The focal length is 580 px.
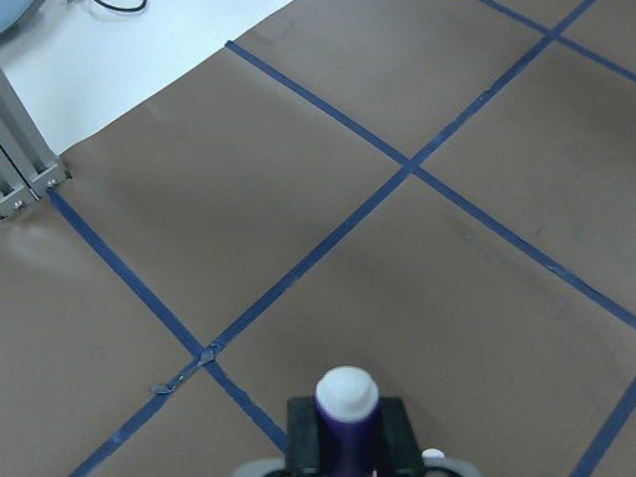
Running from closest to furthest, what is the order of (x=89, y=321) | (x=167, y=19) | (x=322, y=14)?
1. (x=89, y=321)
2. (x=322, y=14)
3. (x=167, y=19)

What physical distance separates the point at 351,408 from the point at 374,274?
12.56 inches

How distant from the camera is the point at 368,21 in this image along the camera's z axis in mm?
613

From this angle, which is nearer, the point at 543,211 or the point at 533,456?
the point at 533,456

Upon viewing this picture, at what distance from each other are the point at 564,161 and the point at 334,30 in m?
0.266

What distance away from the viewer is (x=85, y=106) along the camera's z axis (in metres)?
0.635

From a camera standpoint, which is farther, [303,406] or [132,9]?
[132,9]

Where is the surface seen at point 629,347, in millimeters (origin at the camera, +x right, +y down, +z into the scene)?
(228, 80, 432)

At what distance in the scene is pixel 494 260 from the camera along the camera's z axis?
46.8 centimetres

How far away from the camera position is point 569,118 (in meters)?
0.545

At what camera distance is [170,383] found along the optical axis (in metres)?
0.415

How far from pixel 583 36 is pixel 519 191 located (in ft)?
0.723

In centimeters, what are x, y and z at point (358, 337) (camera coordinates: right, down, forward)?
(3.0, 7.4, 43.4)

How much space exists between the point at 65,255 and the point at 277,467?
401 millimetres

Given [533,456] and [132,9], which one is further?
[132,9]

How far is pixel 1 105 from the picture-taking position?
425 mm

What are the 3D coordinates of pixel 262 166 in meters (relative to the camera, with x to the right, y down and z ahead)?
(-0.050, -0.064, 0.515)

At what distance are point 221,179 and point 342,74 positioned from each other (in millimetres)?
169

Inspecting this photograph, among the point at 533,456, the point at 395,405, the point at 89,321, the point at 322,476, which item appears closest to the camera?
the point at 322,476

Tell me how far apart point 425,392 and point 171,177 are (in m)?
0.279

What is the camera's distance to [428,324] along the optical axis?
44.0 cm

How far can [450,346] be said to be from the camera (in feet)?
1.415

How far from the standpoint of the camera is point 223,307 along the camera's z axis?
446mm
